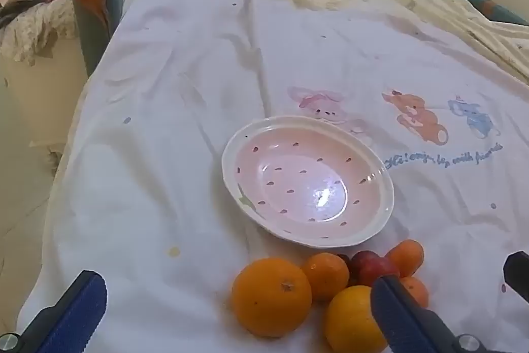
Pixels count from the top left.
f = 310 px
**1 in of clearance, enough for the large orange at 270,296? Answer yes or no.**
No.

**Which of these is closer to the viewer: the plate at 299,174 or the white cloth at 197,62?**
The plate.

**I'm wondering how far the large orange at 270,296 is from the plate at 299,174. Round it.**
7 in.

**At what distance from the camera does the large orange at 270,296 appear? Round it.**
9 in.

